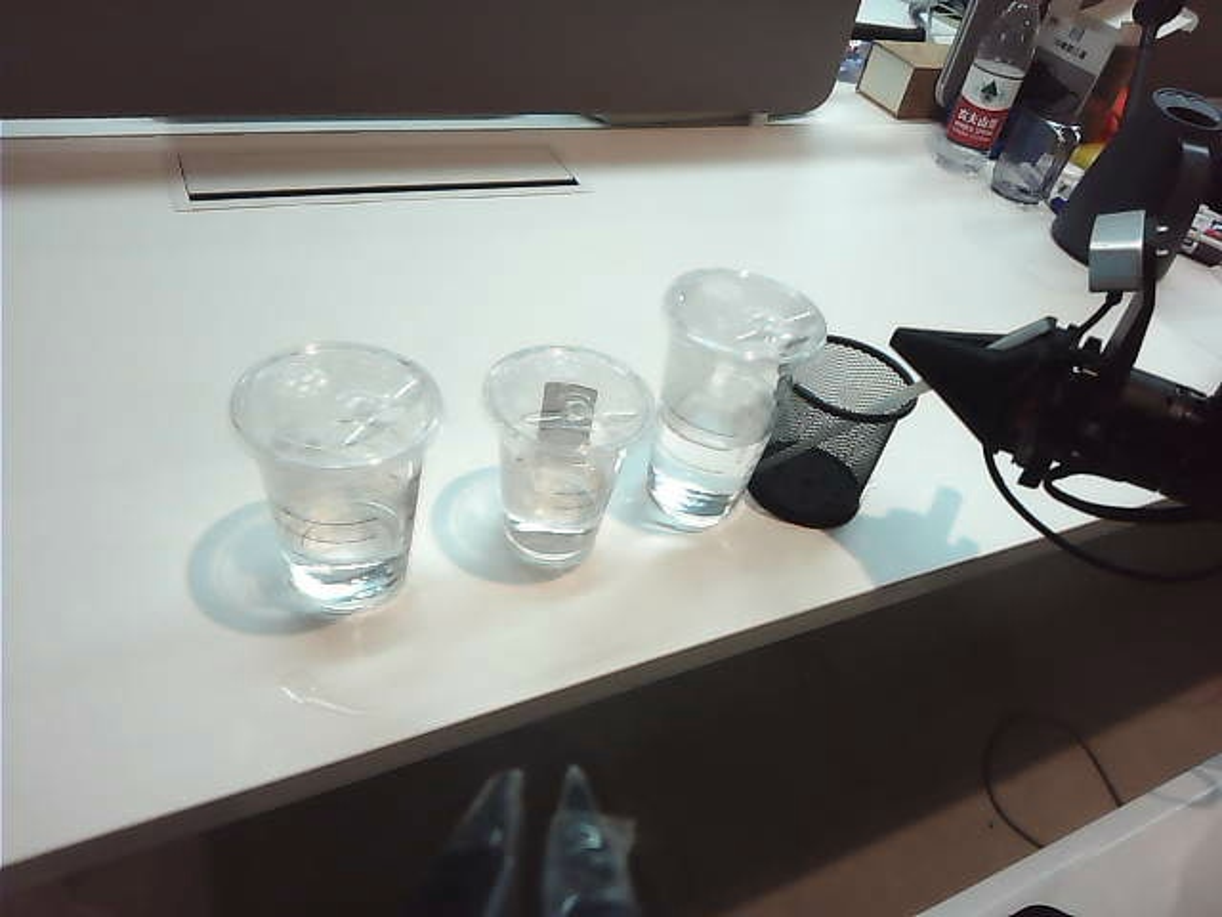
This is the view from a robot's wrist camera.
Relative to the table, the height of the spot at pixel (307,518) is 77 mm.
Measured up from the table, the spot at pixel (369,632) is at 0 mm.
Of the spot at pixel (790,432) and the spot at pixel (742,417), the spot at pixel (742,417) is higher.
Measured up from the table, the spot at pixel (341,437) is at 121 mm.
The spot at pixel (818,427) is 75 mm above the table.
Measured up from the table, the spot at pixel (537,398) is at 106 mm.
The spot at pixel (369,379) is 125 mm above the table.
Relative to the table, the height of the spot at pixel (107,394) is 0 mm.
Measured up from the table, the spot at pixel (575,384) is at 106 mm.
